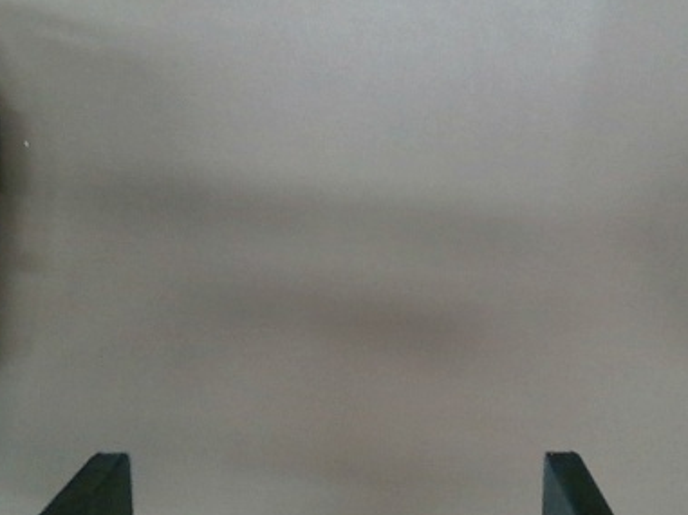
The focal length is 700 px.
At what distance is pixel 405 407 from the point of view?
1.993ft

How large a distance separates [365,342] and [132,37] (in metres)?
0.308

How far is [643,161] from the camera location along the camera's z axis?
1.774 feet

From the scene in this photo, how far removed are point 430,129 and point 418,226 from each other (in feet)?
0.260

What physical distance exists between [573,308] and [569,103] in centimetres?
16.8

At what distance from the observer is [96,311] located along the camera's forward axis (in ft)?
1.974

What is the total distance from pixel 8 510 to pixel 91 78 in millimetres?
392

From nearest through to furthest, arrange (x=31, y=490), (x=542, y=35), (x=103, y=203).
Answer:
(x=542, y=35)
(x=103, y=203)
(x=31, y=490)

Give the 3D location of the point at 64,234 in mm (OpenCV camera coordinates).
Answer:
(-229, -20, 586)

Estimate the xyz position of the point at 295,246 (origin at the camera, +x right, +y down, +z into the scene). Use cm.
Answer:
(-3.9, -1.0, 57.6)

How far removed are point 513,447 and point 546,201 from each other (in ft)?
0.711

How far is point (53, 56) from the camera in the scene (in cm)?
54.8

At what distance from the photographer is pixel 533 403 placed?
0.599 metres

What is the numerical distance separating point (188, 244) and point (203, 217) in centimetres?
2.6

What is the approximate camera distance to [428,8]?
1.704ft

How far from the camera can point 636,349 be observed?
58.2 centimetres

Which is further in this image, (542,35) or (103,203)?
(103,203)

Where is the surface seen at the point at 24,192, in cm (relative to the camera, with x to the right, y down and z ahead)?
(-25.9, -5.4, 57.8)

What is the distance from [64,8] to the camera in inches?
21.14

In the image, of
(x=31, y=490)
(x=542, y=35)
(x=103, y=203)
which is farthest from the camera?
(x=31, y=490)

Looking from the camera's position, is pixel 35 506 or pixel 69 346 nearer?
pixel 69 346

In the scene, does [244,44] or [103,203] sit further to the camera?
[103,203]

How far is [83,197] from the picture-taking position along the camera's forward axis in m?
0.576
